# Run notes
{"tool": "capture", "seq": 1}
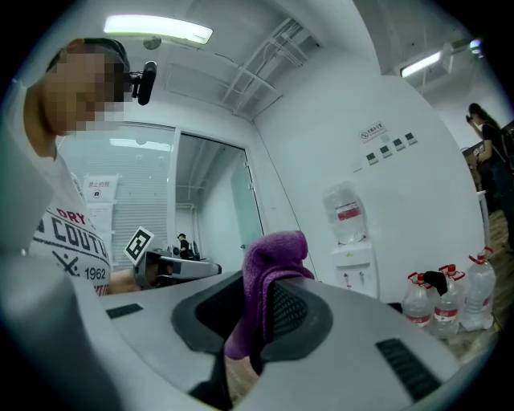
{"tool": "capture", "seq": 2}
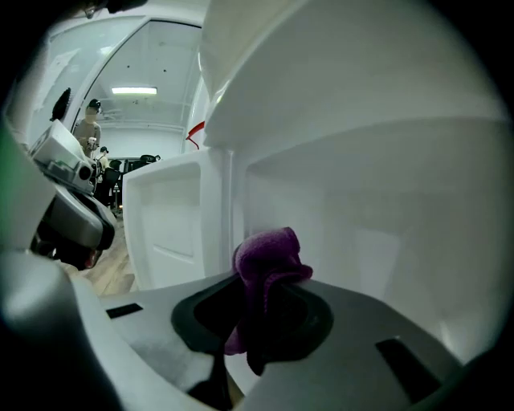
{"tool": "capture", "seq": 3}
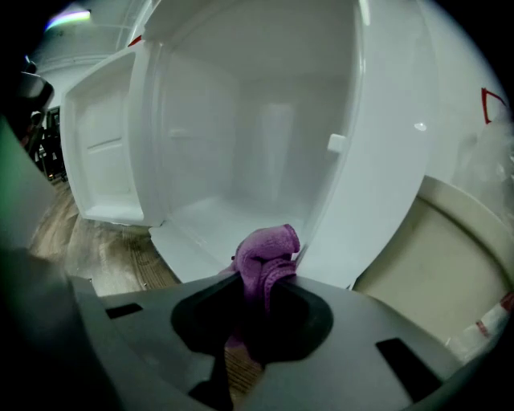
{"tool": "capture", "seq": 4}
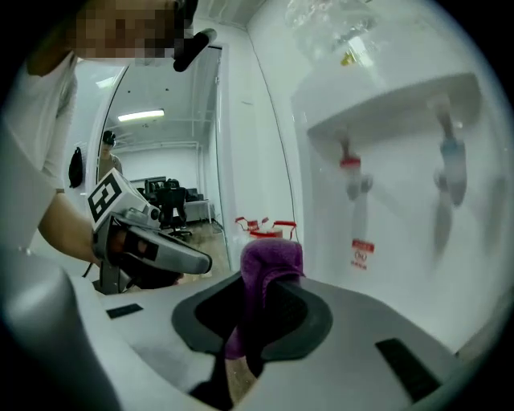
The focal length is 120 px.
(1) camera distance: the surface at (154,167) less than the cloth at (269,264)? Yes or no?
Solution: No.
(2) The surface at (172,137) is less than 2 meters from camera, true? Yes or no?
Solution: No.
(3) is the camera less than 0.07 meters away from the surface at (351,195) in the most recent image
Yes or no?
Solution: No.
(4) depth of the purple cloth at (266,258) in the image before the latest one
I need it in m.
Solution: 0.09 meters.
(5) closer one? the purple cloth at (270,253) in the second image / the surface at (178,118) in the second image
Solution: The purple cloth at (270,253) in the second image.
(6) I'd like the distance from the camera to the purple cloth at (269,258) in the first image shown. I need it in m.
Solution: 0.09 meters.
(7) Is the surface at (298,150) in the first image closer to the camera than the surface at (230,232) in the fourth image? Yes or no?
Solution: No.
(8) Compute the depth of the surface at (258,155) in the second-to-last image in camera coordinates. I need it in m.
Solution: 0.23 meters.
